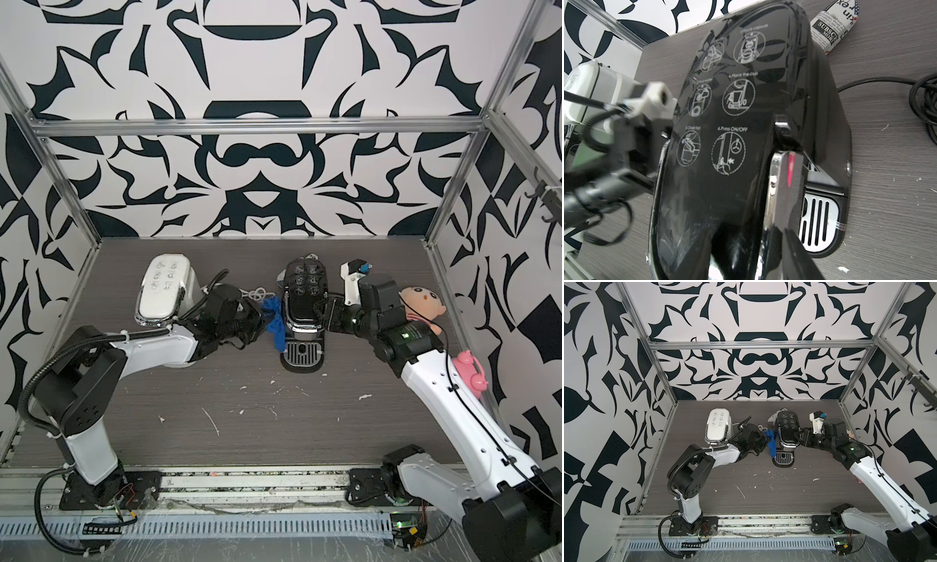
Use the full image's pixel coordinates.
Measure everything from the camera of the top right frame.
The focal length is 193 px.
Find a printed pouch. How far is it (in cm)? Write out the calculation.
Pixel: (838, 23)
Edge pixels: (823, 10), (847, 32)
Size in pixels = √((847 − 823)² + (32 − 10)²) = 33 px
Physical size ≈ 5.5 cm
Depth = focal length × physical size ÷ size in pixels = 193 × 5.5 ÷ 33 = 32.2 cm
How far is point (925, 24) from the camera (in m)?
0.279
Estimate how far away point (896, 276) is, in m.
0.226
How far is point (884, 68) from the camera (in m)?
0.291
